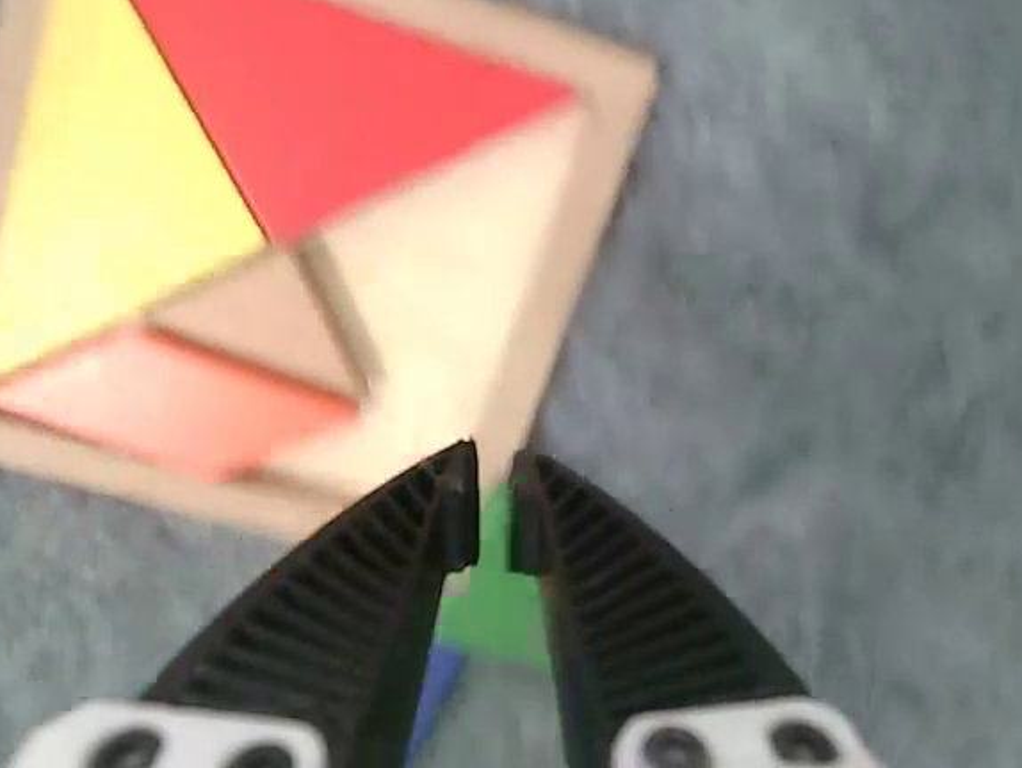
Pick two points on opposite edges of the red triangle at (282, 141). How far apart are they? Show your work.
True size ≈ 4.5 cm
Edges: (256, 216), (332, 3)
Size in pixels = √((332 - 256)² + (216 - 3)²) = 226 px
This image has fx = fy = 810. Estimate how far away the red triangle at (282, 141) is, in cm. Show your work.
Depth = focal length × true size / size in pixels = 810 × 4.5 / 226 = 16.1 cm
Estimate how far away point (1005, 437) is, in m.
0.196
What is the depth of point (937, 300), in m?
0.187
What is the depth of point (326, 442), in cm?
18.4
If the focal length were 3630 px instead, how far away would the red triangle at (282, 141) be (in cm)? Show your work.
Depth = focal length × true size / size in pixels = 3630 × 4.5 / 226 = 72.3 cm
